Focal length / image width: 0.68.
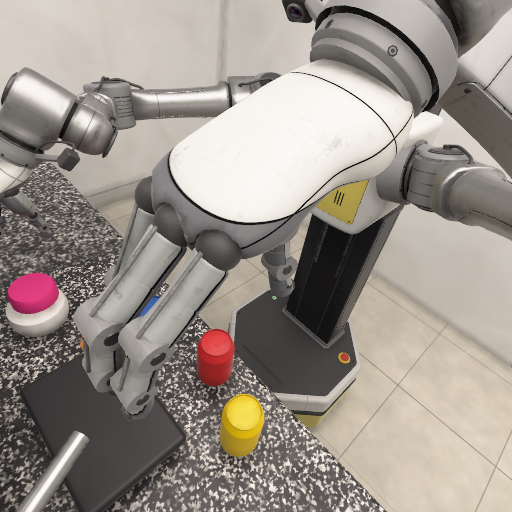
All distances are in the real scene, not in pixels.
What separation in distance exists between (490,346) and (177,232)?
7.000 ft

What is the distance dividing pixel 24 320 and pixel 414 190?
746 mm

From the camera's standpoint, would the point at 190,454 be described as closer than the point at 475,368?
Yes

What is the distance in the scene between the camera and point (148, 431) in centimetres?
50.3

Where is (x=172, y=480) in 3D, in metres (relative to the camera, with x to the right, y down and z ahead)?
(-0.118, 0.319, 0.502)

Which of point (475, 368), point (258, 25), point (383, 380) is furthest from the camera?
point (258, 25)

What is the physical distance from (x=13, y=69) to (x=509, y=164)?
2.030 metres

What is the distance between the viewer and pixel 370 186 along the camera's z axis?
770 mm

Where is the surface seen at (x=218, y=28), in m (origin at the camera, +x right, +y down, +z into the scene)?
(-0.234, -1.421, 2.211)

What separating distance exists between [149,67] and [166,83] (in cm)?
14.8

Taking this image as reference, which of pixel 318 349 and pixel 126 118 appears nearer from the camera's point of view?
pixel 126 118

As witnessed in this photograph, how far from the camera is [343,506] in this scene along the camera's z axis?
1.655 ft

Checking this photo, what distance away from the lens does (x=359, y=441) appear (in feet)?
4.672

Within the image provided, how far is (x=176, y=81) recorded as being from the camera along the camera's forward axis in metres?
2.216

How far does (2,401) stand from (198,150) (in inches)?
24.24

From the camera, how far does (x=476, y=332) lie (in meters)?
1.836

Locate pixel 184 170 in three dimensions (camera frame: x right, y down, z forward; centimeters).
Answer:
(-2.8, -3.3, 13.7)

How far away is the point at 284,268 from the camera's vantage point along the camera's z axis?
23.2 centimetres

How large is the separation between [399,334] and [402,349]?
0.091 m

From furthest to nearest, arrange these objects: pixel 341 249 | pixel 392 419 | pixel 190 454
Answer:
pixel 392 419 → pixel 341 249 → pixel 190 454

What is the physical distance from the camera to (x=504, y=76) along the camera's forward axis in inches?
8.41

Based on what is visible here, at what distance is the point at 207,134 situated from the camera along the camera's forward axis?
14.6 centimetres

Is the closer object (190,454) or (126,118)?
(190,454)
